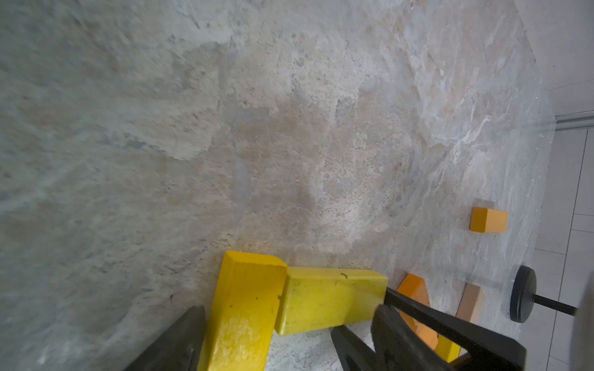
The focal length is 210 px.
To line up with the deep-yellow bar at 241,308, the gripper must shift left.
